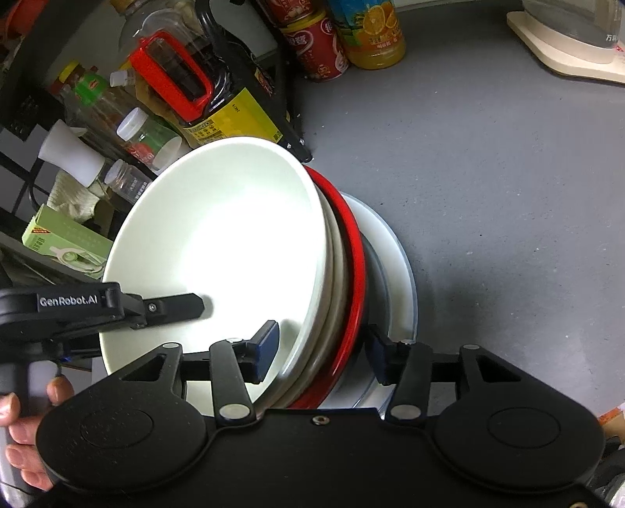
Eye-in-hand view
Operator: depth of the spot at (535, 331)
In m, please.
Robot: 0.16 meters
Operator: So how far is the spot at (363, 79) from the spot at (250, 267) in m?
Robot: 0.28 meters
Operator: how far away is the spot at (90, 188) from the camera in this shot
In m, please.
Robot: 0.29 meters
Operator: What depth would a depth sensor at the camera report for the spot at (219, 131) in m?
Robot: 0.24 meters
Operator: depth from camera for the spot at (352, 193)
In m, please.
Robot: 0.25 meters
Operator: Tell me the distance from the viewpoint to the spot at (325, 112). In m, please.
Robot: 0.31 meters
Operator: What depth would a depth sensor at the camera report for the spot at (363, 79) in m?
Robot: 0.31 meters
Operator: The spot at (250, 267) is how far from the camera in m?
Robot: 0.18 meters
